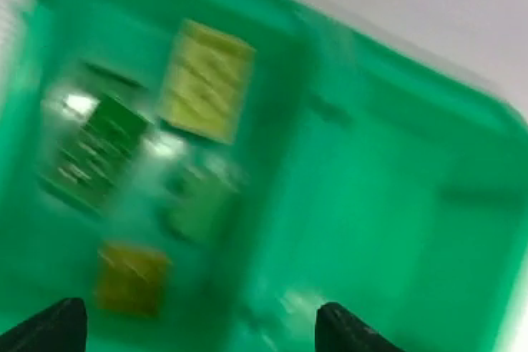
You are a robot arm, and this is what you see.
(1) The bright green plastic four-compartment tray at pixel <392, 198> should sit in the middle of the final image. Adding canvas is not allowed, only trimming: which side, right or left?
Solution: left
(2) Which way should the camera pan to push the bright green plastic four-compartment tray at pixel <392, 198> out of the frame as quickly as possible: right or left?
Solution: left
